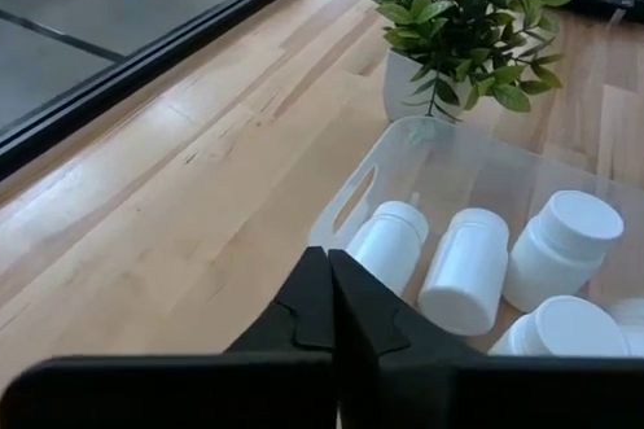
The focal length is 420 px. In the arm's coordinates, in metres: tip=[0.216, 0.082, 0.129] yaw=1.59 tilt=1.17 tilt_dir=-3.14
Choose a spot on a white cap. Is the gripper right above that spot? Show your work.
White cap: at (582, 223)
Going straight down, the gripper lands: below the picture
Offset right in the picture ≈ 0.142 m
Offset up in the picture ≈ 0.083 m
Picture right, in the arm's axes = (cos(yaw), sin(yaw)) = (cos(1.59), sin(1.59)) = (-0.019, 1.000)
Picture up, in the arm's axes = (-sin(yaw), cos(yaw)) = (-1.000, -0.019)
Move = offset right × picture right + offset up × picture up = 0.142 × (-0.019, 1.000) + 0.083 × (-1.000, -0.019) = (-0.086, 0.140) m
New position = tip + move = (0.216, 0.082) + (-0.086, 0.140) = (0.130, 0.222) m
Distance to move = √((-0.086)² + 0.140²) = 0.164 m
Lined up (within 0.02 m)? 0.164 ≥ 0.02, so no
